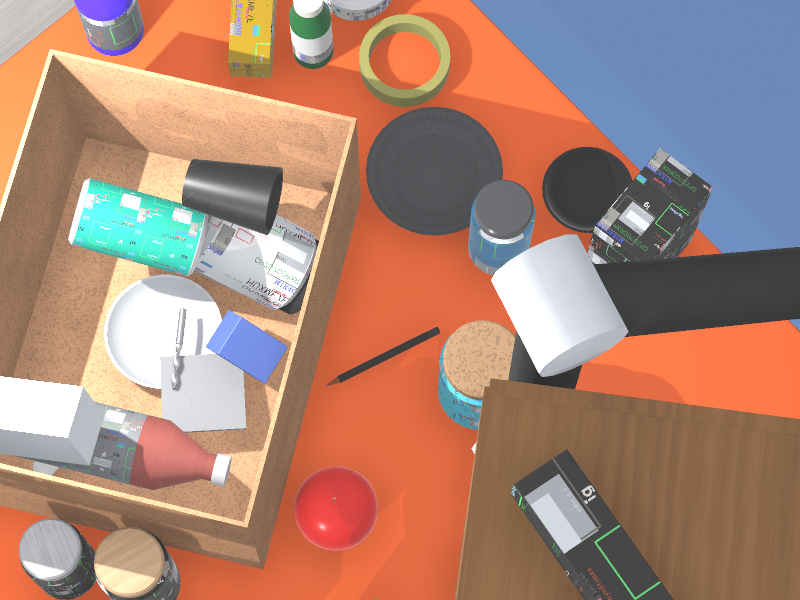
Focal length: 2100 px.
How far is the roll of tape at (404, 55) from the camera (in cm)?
228.3
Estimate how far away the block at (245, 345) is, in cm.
207.0
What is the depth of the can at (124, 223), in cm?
194.0
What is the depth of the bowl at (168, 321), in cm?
210.0
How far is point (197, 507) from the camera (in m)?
2.079
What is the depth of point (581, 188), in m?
2.175
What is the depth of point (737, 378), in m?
2.120
